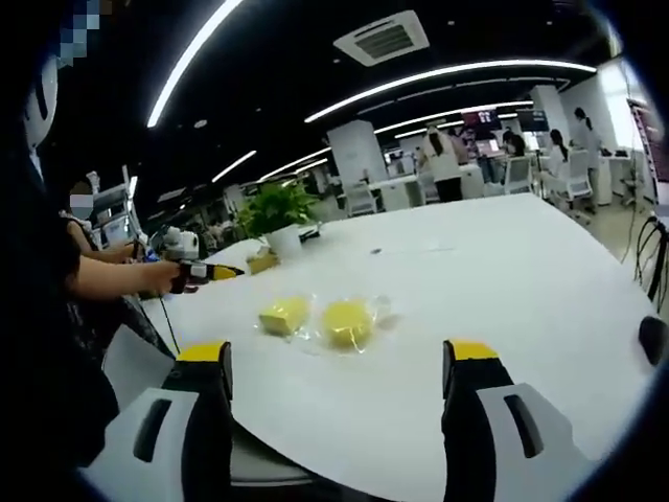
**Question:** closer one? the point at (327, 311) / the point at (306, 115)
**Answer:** point at (327, 311)

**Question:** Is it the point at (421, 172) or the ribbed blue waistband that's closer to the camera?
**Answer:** Not found

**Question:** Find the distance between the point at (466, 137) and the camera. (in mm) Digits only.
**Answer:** 2564

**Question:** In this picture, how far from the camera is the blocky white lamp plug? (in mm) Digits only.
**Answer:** Not in this picture

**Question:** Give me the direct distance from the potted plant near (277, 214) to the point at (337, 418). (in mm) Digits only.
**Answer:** 795

